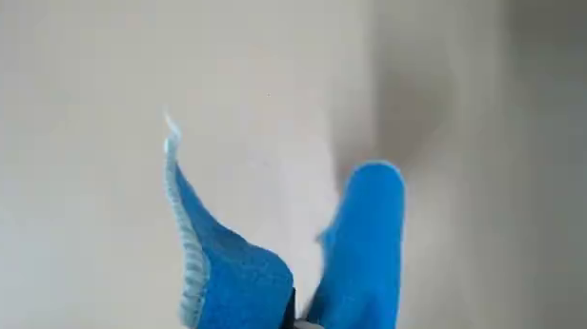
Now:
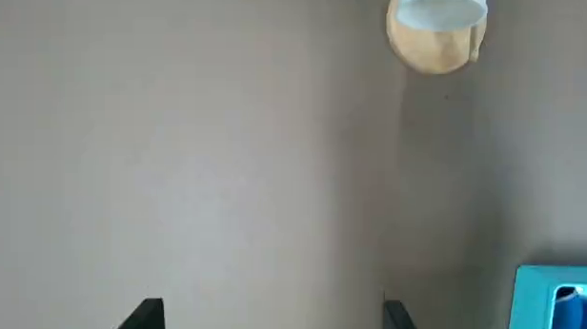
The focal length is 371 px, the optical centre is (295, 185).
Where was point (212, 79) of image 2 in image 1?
[187, 22]
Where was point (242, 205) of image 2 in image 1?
[252, 198]
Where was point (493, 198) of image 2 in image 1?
out of view
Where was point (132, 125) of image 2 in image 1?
[106, 105]
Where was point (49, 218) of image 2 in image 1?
[44, 231]
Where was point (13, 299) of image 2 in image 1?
[29, 324]
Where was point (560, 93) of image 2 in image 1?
out of view
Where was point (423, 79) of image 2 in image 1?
out of view
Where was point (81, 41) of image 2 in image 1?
[37, 9]
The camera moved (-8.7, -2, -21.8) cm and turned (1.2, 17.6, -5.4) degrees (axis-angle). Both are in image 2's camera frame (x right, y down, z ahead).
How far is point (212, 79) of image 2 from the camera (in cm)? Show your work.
Same point in image 1: (187, 22)
Lens distortion: small
Corrected for the turn = (187, 22) rotated by (-1.2, -17.6, 5.4) degrees = (68, -8)
Parallax in x = 68 - 212 = -144 px
Pixels from centre = 68 - 295 = -227 px
Depth = (focal length * move right - pixels from centre * move ahead) / parallax = (371 * (-8.7) - (-227) * (-21.8)) / (-144) = (-3227.7 - 4948.6) / (-144) = -8176.3 / (-144) = 56.8 cm
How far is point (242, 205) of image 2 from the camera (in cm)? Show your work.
Same point in image 1: (252, 198)
Lens distortion: small
Corrected for the turn = (252, 198) rotated by (-1.2, -17.6, 5.4) degrees = (127, 197)
Parallax in x = 127 - 242 = -115 px
Pixels from centre = 127 - 295 = -168 px
Depth = (focal length * move right - pixels from centre * move ahead) / parallax = (371 * (-8.7) - (-168) * (-21.8)) / (-115) = (-3227.7 - 3662.4) / (-115) = -6890.1 / (-115) = 59.9 cm
